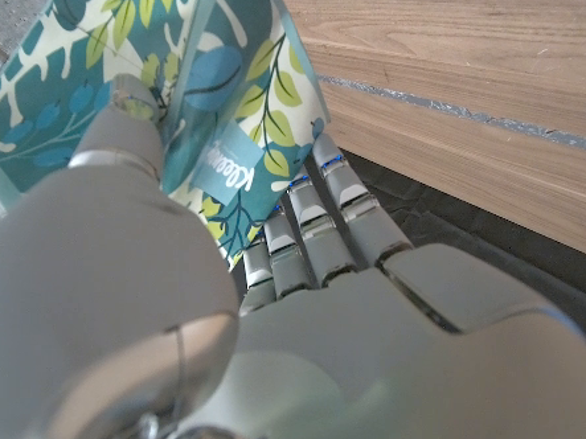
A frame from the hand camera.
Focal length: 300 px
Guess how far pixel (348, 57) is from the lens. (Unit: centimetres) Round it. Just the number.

42

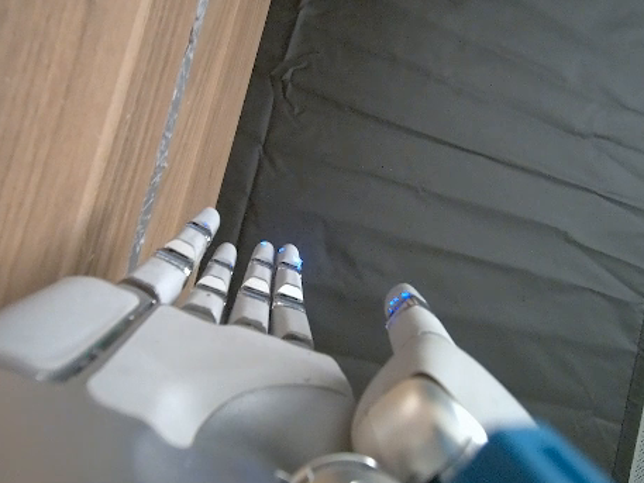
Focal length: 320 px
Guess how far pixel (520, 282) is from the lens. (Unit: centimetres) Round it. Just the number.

59

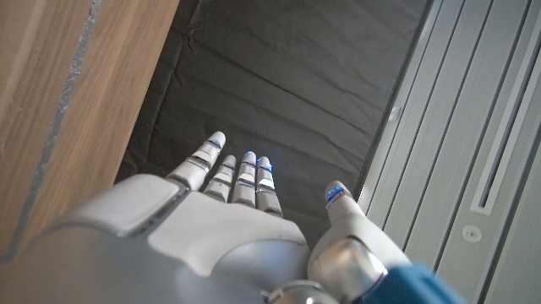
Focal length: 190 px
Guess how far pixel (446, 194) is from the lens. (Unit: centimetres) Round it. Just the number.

111

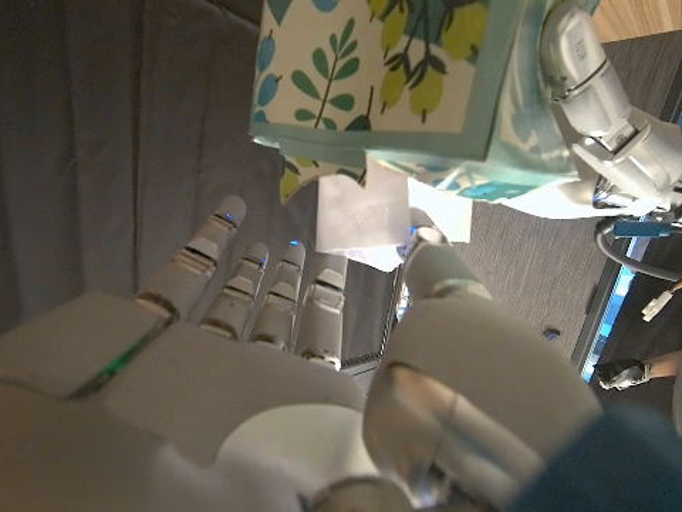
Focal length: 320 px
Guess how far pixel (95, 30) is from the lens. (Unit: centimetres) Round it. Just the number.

46

